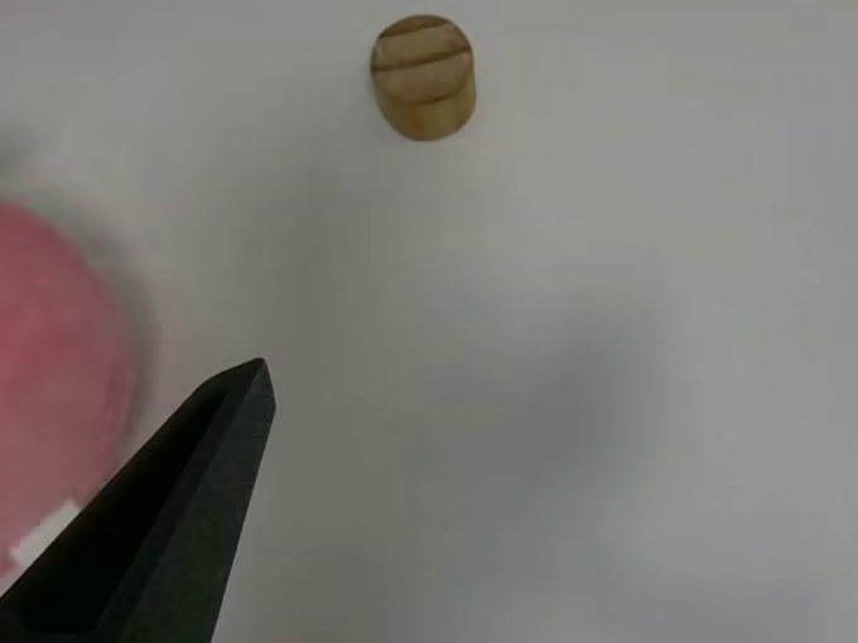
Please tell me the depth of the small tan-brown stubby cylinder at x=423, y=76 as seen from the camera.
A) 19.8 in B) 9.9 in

B

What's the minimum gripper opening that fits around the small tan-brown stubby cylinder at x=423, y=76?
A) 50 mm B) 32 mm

B

